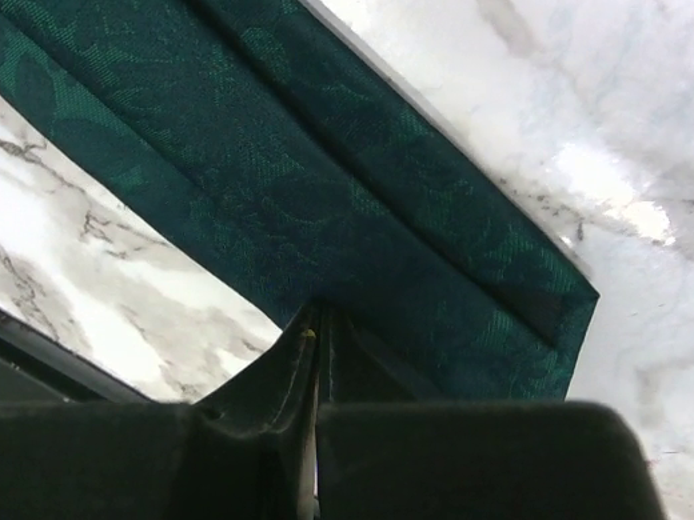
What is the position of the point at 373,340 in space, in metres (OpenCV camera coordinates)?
(0.007, 0.021, 0.140)

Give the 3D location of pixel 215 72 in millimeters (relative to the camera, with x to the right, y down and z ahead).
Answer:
(-29, -41, 113)

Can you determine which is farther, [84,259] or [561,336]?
[84,259]

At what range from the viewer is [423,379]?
14.5 cm

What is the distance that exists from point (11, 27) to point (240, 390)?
103 mm

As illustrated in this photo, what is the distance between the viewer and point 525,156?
0.364 feet

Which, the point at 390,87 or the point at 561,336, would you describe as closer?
the point at 390,87

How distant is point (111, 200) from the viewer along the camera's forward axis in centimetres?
14.9

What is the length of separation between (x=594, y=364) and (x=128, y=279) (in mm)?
140

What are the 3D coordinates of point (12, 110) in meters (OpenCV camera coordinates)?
(-0.090, -0.040, 0.138)

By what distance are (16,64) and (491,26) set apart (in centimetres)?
11.1

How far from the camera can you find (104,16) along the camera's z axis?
0.368 feet

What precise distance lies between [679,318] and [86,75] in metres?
0.153

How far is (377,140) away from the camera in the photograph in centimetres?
11.3

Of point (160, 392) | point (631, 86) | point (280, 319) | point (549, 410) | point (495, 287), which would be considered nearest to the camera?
point (549, 410)

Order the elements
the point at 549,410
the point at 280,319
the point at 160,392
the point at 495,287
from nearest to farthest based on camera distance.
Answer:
the point at 549,410, the point at 495,287, the point at 280,319, the point at 160,392

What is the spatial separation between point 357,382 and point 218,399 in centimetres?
2.3

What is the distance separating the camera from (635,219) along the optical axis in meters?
0.113

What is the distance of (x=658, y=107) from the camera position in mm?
99

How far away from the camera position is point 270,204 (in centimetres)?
12.7

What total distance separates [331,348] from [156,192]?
0.065m

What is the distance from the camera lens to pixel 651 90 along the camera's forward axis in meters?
0.097

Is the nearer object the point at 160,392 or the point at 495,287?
the point at 495,287
